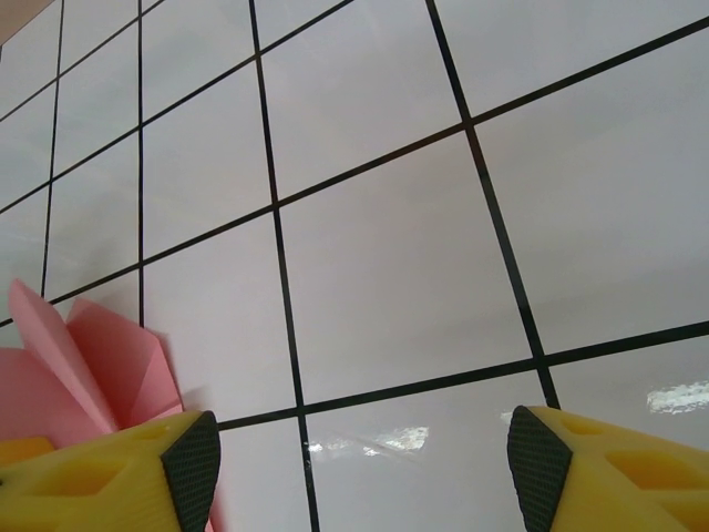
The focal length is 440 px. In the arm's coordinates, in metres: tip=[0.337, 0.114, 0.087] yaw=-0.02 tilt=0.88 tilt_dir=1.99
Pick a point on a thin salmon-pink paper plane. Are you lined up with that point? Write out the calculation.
Thin salmon-pink paper plane: at (90, 377)
Where the gripper would land, going straight down: (460, 421)
Error right in the image ≈ -0.195 m
Error up in the image ≈ 0.024 m
Image right, in the arm's axes = (cos(yaw), sin(yaw)) = (cos(-0.02), sin(-0.02)) = (1.000, -0.020)
Image up, in the arm's axes = (-sin(yaw), cos(yaw)) = (0.020, 1.000)
Move = error right × image right + error up × image up = -0.195 × (1.000, -0.020) + 0.024 × (0.020, 1.000) = (-0.195, 0.028) m
Target = tip + move = (0.337, 0.114) + (-0.195, 0.028) = (0.142, 0.142) m
Distance to move = √((-0.195)² + 0.028²) = 0.197 m
Lined up (within 0.02 m)? 0.197 ≥ 0.02, so no
